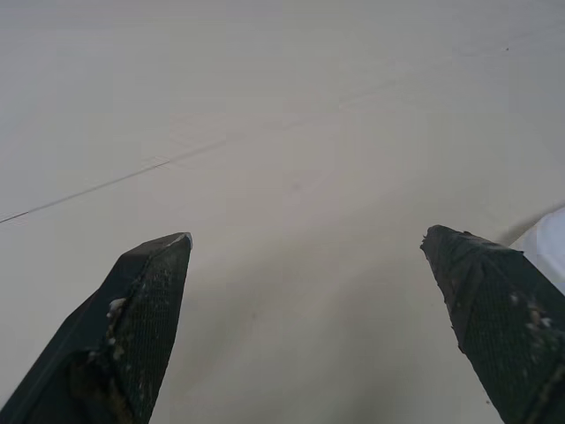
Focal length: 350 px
<question>how far is pixel (123, 271) from pixel (370, 92) in real life
Measure in inches. Tell me briefly.</question>
<answer>Straight-line distance, pixel (370, 92) to pixel (123, 271): 8 inches.</answer>
<question>Could you work out the distance between pixel (540, 301) and pixel (135, 332) in inches? Tell me briefly.</question>
<answer>Pixel (540, 301) and pixel (135, 332) sit about 3 inches from each other.</answer>
<question>what depth is pixel (370, 92) at
Measure in inches. Tell me briefly.</question>
<answer>The distance from the camera to pixel (370, 92) is 9 inches.</answer>
<question>depth from camera for pixel (258, 321)
Measure in inches. Tell me briefly.</question>
<answer>From where the picture was taken, pixel (258, 321) is about 5 inches away.</answer>
<question>Looking at this photo, what's the depth of pixel (123, 271) in inches? Tell me briefly.</question>
<answer>Pixel (123, 271) appears at a camera distance of 3 inches.</answer>
